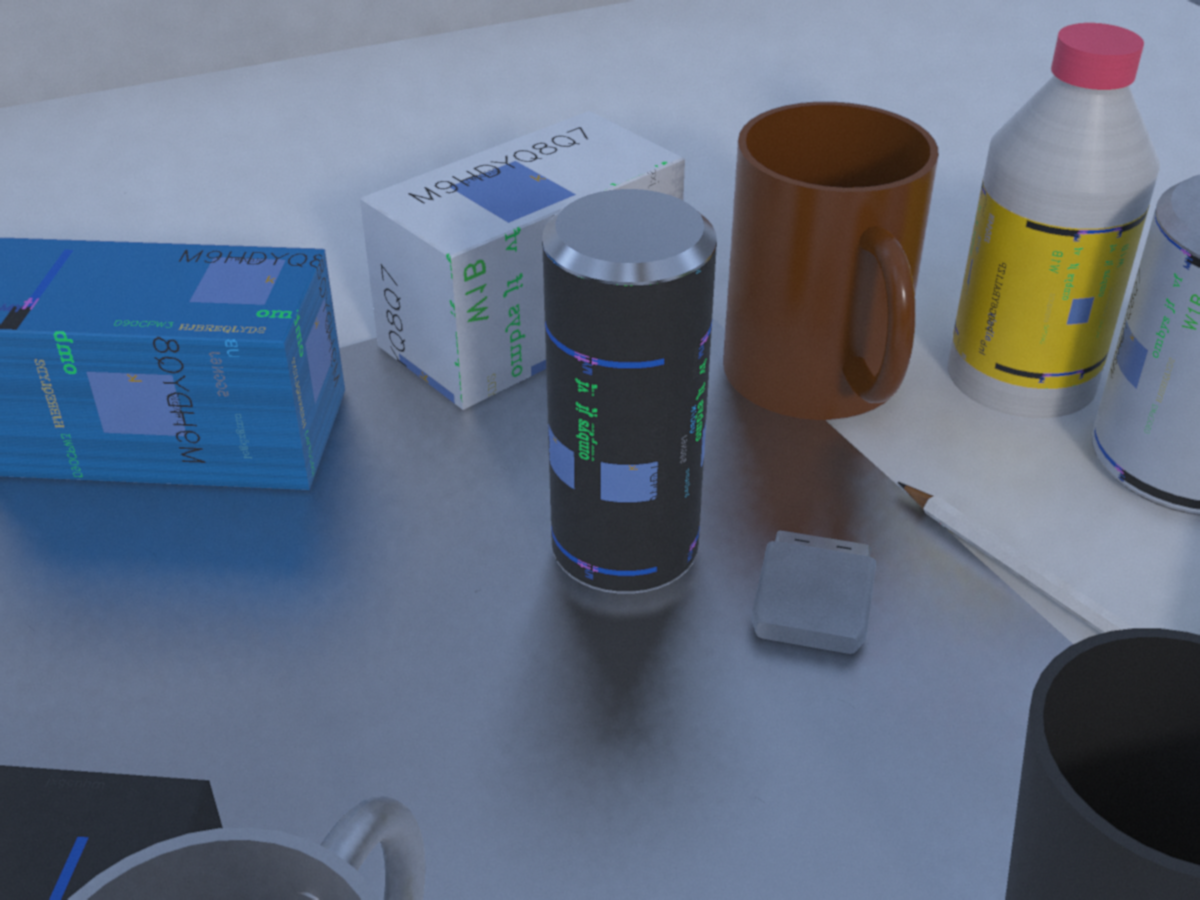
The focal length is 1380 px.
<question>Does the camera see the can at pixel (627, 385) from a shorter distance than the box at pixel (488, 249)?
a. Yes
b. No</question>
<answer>a</answer>
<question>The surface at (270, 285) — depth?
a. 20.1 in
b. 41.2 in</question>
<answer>a</answer>
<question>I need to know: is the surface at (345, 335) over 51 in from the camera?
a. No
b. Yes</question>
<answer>a</answer>
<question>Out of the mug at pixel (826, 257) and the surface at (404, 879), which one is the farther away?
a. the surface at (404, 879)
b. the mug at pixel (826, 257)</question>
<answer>b</answer>
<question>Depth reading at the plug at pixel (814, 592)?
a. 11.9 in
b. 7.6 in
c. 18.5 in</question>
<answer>c</answer>
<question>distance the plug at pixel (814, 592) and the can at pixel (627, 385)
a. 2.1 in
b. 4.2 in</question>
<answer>b</answer>
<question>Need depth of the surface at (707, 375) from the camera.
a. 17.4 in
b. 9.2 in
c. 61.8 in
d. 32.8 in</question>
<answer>a</answer>
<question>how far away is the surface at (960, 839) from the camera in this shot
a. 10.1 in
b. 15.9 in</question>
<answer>b</answer>
